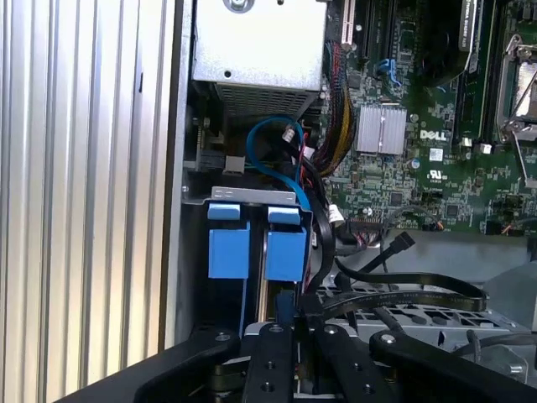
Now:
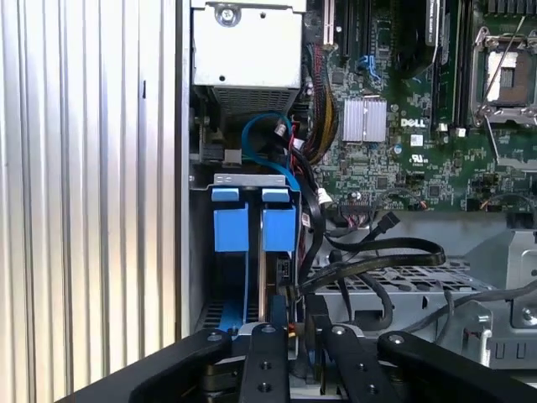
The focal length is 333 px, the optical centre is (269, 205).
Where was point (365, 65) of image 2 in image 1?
[385, 70]
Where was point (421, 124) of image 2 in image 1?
[442, 137]
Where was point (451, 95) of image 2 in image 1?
[479, 107]
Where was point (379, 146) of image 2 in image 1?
[395, 159]
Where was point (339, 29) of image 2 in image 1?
[359, 28]
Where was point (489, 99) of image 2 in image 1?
[518, 114]
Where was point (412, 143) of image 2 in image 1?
[431, 158]
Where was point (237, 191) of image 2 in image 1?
[238, 207]
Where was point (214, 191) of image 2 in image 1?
[211, 206]
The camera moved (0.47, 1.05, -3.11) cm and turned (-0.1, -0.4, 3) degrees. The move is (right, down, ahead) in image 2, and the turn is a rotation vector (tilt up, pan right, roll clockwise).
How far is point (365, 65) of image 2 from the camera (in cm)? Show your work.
Same point in image 1: (385, 70)
Lens distortion: small
Without the rotation = (385, 70) rotated by (0.1, 0.4, -3) degrees = (380, 63)
Disparity in x = 380 - 365 = 15 px
Pixels from centre = 380 - 269 = 111 px
Depth = (focal length · move right - pixels from centre · move ahead) / disparity = (333 · 0.47 - 111 · (-3.11)) / 15 = (156.51 - (-345.21)) / 15 = 501.72 / 15 = 33.4 cm
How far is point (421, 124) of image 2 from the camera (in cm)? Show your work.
Same point in image 1: (442, 137)
Lens distortion: small
Without the rotation = (442, 137) rotated by (0.1, 0.4, -3) degrees = (441, 127)
Disparity in x = 441 - 421 = 20 px
Pixels from centre = 441 - 269 = 172 px
Depth = (focal length · move right - pixels from centre · move ahead) / disparity = (333 · 0.47 - 172 · (-3.11)) / 20 = (156.51 - (-534.92)) / 20 = 691.43 / 20 = 34.6 cm
